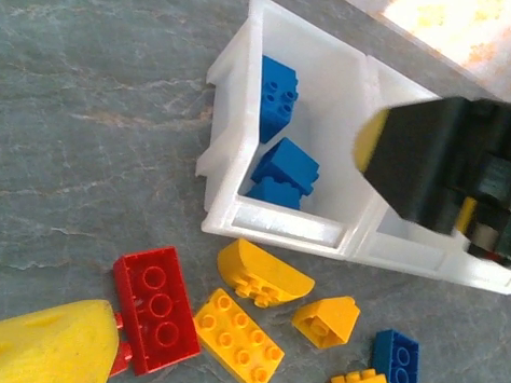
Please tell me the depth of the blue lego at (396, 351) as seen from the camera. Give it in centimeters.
33.2

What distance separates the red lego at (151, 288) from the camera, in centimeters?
23.7

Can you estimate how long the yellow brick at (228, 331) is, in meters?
0.062

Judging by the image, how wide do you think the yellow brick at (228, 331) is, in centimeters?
3.2

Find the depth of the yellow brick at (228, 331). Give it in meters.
0.266

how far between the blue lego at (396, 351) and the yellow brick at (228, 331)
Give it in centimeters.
14.2

